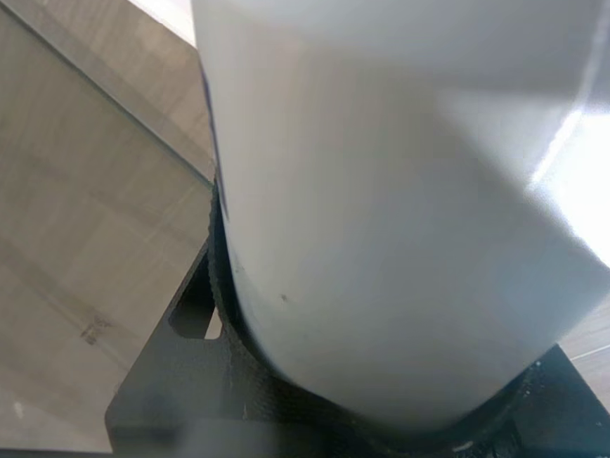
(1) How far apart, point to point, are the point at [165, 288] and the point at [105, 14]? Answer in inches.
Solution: 14.2 inches
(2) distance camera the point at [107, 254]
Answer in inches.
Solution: 25.2 inches
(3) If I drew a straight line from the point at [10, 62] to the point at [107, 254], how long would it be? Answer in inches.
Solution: 10.5 inches
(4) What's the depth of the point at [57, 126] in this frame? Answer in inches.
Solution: 21.3 inches
